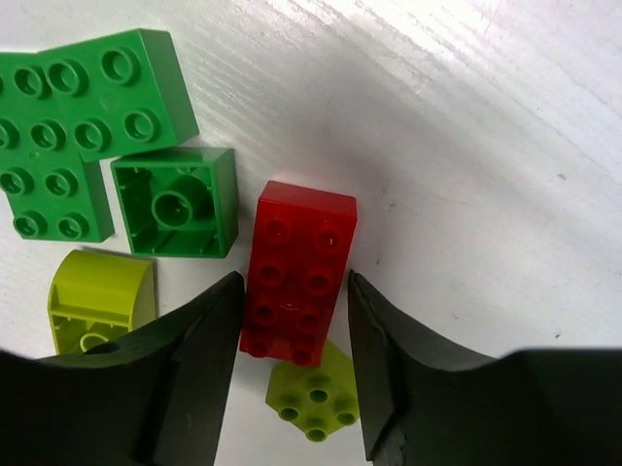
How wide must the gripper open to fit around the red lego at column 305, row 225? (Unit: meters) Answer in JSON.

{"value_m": 0.032}

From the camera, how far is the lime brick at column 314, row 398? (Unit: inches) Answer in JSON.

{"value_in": 6.0}

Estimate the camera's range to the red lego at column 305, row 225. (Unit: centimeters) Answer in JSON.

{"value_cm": 12.2}

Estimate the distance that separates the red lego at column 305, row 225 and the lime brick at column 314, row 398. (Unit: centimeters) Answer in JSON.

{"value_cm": 7.6}

